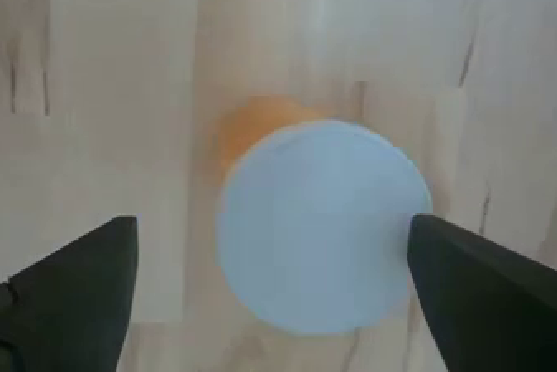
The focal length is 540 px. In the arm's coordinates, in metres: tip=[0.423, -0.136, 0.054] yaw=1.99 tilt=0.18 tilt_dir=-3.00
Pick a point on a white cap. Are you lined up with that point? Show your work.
White cap: at (326, 192)
Going straight down, the gripper lands at: (274, 234)
Offset right in the picture: about 0.007 m
Offset up in the picture: about 0.015 m
Picture right, in the arm's axes = (cos(yaw), sin(yaw)) = (cos(1.99), sin(1.99)) = (-0.407, 0.913)
Picture up, in the arm's axes = (-sin(yaw), cos(yaw)) = (-0.913, -0.407)
Move = offset right * picture right + offset up * picture up = 0.007 * (-0.407, 0.913) + 0.015 * (-0.913, -0.407) = (-0.017, 0.000) m
Target = tip + move = (0.423, -0.136) + (-0.017, 0.000) = (0.406, -0.136) m
Distance to move = sqrt((-0.017)^2 + 0.000^2) = 0.017 m
Lined up (within 0.02 m)? 0.017 < 0.02, so yes
